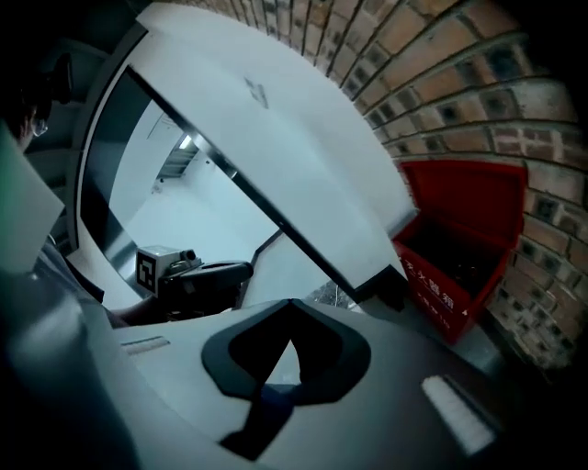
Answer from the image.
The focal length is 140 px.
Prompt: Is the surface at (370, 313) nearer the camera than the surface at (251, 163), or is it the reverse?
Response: the surface at (251, 163)

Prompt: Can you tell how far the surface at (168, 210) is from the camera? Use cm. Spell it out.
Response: two hundred thirty-one centimetres

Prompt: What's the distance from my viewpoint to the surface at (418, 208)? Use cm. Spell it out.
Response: forty-three centimetres

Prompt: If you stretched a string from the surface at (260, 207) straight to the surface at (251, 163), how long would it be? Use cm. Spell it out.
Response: twenty-one centimetres

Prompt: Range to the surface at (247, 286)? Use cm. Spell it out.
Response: two hundred eighty-three centimetres

